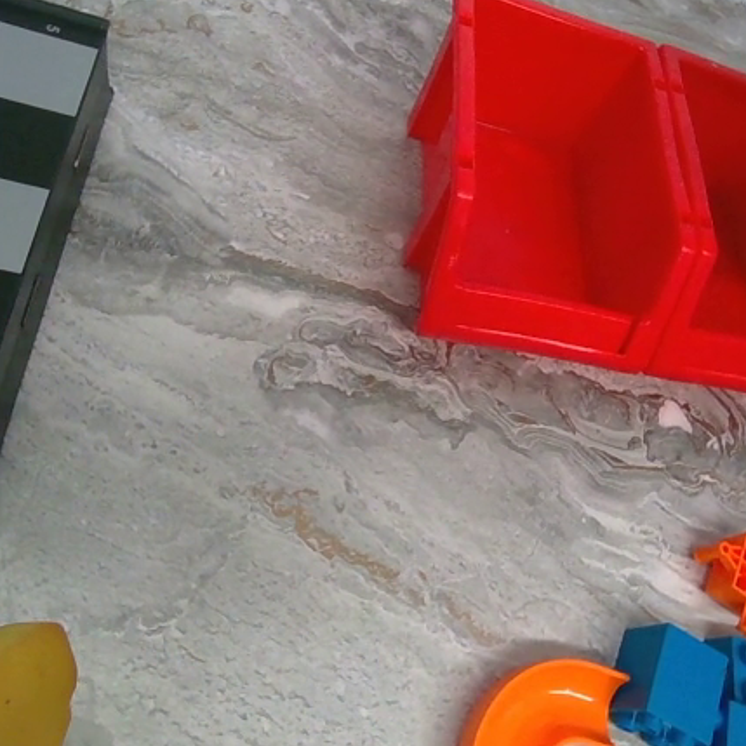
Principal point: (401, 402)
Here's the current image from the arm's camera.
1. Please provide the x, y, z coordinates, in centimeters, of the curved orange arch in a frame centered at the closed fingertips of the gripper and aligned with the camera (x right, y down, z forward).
5.8, 8.9, 18.5
